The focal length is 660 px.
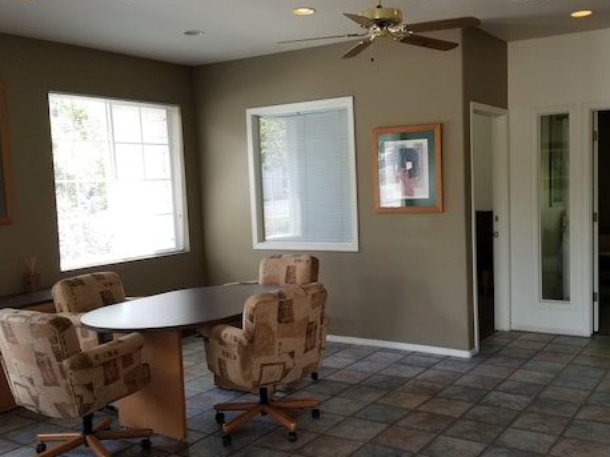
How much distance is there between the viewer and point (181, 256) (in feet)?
21.5

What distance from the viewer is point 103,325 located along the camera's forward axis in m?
3.62

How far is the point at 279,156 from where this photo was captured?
6.33 m

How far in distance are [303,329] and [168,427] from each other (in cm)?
98

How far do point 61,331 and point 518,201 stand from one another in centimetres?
419

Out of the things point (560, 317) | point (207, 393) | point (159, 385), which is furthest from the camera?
point (560, 317)

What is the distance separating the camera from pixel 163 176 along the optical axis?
21.3ft

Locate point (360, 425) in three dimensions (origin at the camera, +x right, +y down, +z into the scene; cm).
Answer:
(33, 118, 387)

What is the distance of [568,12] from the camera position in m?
4.78

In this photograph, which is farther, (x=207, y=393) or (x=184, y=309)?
(x=207, y=393)

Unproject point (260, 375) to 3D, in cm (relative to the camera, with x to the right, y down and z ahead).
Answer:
(-25, 81, 363)

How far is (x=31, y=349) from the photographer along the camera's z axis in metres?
3.26

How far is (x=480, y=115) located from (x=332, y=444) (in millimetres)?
3428

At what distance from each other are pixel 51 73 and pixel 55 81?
0.07 meters

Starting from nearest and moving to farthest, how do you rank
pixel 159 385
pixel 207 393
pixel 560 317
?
1. pixel 159 385
2. pixel 207 393
3. pixel 560 317

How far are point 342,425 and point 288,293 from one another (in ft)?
3.02

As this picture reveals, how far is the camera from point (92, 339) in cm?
433

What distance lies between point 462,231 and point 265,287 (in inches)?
65.1

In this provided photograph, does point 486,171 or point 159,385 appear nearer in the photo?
point 159,385

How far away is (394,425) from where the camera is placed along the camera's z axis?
3.84 metres

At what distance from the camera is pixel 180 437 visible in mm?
3788

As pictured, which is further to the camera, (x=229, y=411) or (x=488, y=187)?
(x=488, y=187)

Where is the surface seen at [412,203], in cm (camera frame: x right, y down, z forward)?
(89, -21, 540)
